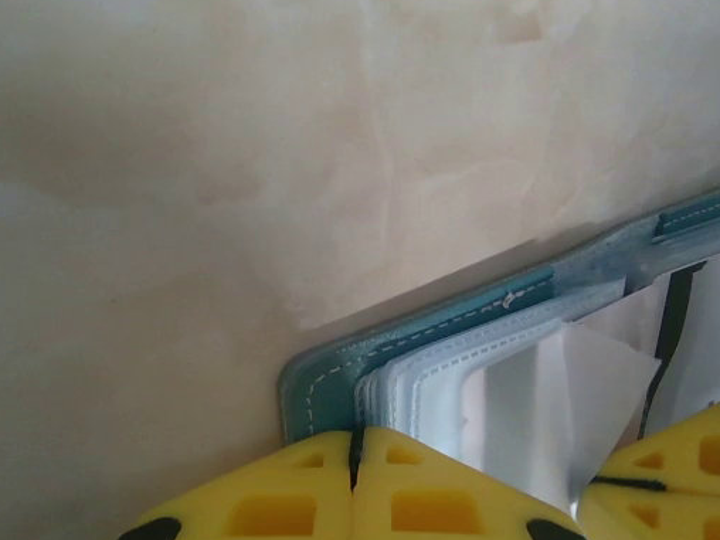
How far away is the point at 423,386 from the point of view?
0.09 meters

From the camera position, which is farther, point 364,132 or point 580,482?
point 580,482

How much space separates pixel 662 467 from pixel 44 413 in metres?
0.12

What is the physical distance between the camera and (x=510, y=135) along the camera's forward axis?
98mm

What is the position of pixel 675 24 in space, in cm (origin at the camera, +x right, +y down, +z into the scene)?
(6.7, -5.2, 11.7)

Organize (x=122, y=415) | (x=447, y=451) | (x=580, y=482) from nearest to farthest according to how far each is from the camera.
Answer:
(x=122, y=415)
(x=447, y=451)
(x=580, y=482)

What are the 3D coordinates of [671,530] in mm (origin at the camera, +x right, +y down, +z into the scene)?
(60, 50, 108)

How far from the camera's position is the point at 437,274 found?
3.88 inches

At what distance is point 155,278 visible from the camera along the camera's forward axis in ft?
0.23

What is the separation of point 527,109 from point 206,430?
76 mm

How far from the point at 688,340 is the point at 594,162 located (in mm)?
56

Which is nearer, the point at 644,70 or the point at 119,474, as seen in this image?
the point at 119,474

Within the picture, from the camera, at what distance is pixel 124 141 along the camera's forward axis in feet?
0.20

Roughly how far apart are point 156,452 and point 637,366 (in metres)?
0.10

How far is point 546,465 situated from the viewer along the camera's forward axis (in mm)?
116

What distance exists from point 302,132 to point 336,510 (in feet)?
0.16

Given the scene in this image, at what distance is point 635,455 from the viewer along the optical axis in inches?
4.94

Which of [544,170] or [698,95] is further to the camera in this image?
[698,95]

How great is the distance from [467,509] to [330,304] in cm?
3.5

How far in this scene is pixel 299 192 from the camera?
0.08 meters

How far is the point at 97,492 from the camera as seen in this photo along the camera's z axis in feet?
0.24

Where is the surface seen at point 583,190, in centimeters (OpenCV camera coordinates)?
(4.6, -1.7, 11.6)

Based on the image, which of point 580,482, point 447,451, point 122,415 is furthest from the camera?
point 580,482
